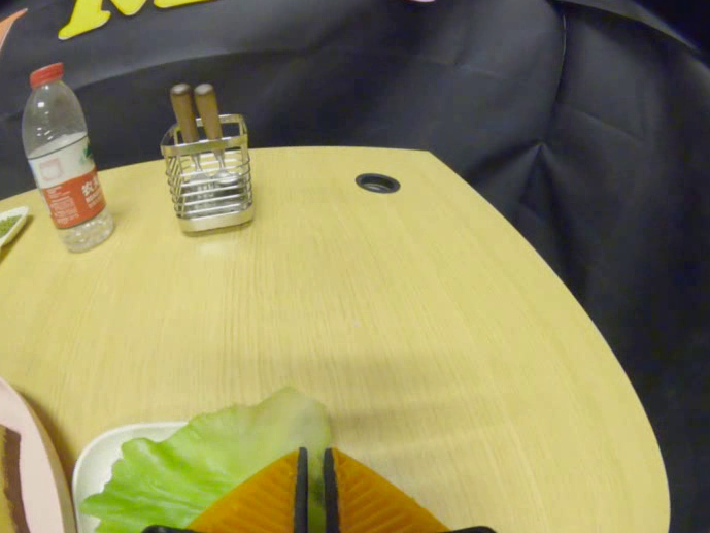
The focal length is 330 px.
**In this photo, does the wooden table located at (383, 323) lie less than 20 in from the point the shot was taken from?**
Yes

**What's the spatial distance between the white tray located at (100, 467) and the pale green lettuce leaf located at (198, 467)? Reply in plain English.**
approx 2.8 in

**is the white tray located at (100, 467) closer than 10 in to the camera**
Yes

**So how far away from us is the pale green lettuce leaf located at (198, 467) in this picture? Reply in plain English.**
4.6 in or so.

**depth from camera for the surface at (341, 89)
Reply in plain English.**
Roughly 22.5 in from the viewpoint.

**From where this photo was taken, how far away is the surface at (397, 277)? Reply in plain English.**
Around 11.3 in.

